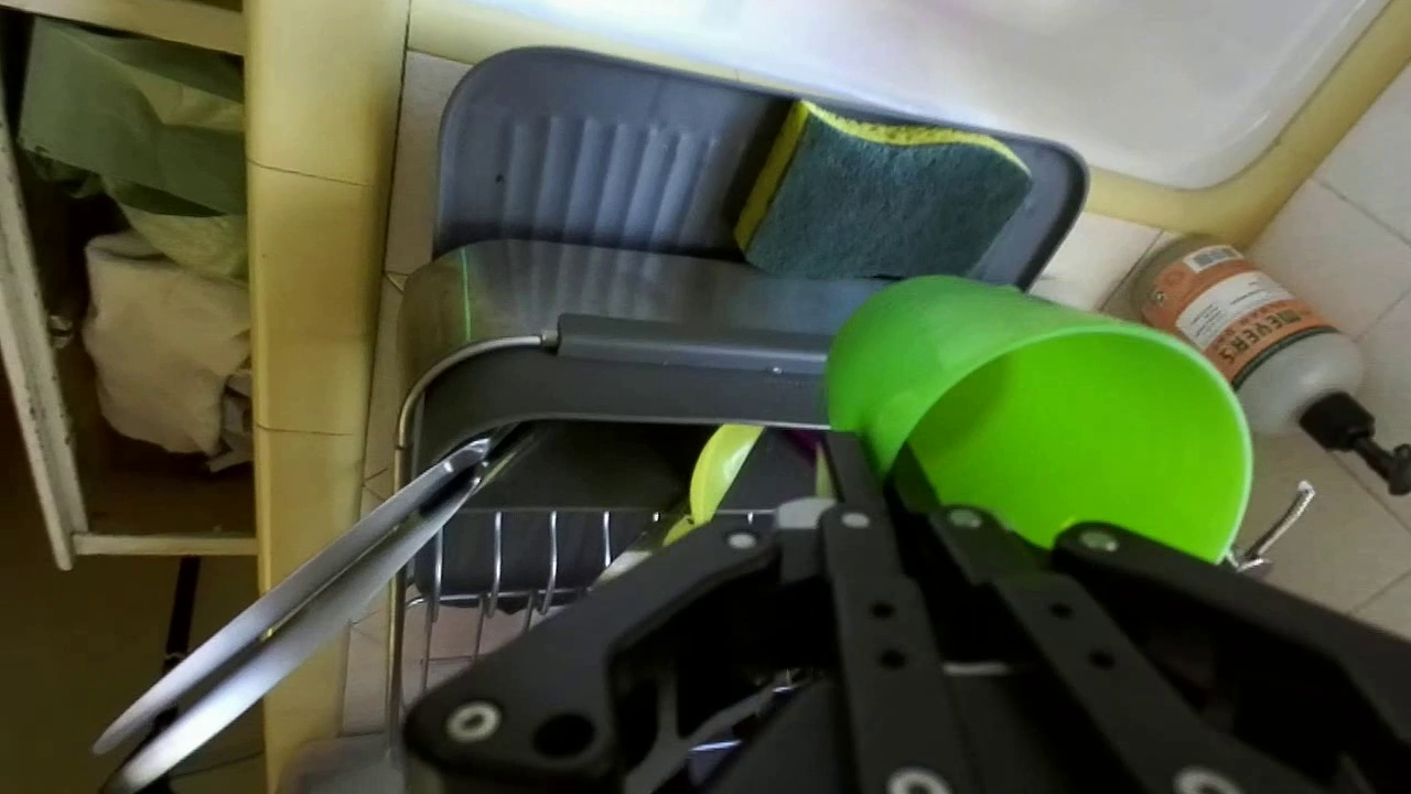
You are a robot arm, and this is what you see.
In the real scene, the yellow spoon at column 722, row 469 and the green cup at column 1080, row 430 are separated by 0.141 m, point to point.
The true width of the sponge at column 887, row 199 is 0.069 m.
The distance from the camera to the dark grey dish rack at column 684, row 379 is 0.298 m.
In this photo, of the green cup at column 1080, row 430 and the sponge at column 887, row 199, the one closer to the camera is the green cup.
